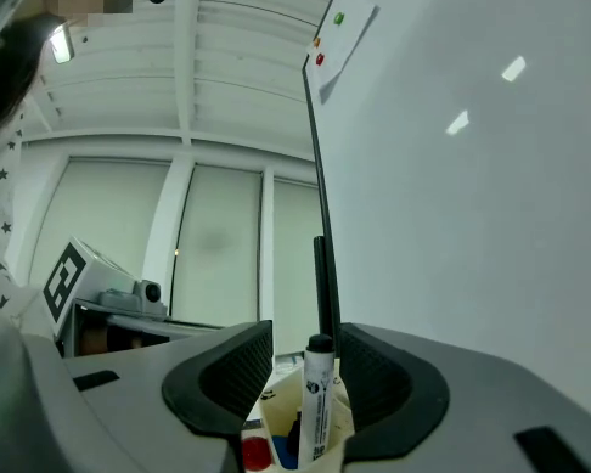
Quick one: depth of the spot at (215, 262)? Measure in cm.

164

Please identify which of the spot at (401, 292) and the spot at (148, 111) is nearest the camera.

spot at (401, 292)

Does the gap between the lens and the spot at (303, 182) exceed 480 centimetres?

no

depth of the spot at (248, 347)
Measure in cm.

8

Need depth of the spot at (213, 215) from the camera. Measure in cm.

174

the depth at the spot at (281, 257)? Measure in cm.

187

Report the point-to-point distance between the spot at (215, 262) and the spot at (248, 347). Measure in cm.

172

